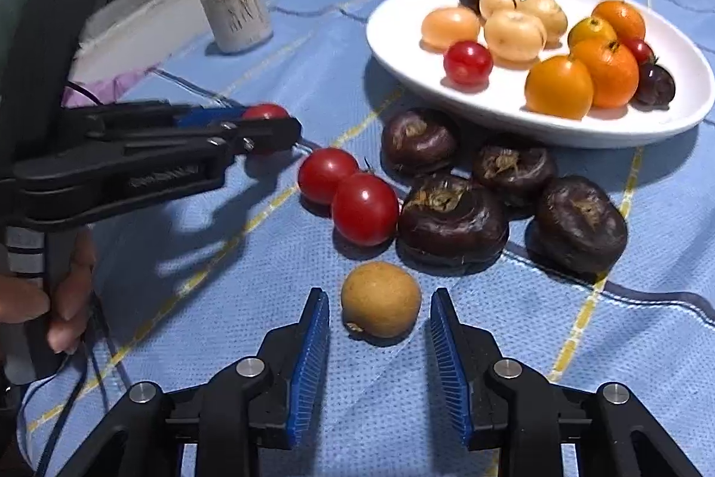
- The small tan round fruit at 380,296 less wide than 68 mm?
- Yes
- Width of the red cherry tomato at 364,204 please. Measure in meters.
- Around 0.029 m
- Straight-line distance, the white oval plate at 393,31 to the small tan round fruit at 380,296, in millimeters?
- Around 209 mm
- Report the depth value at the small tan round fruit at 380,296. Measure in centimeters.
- Around 12.4 cm
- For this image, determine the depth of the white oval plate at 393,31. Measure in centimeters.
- Around 25.5 cm
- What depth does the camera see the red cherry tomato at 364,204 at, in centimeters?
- Around 15.0 cm
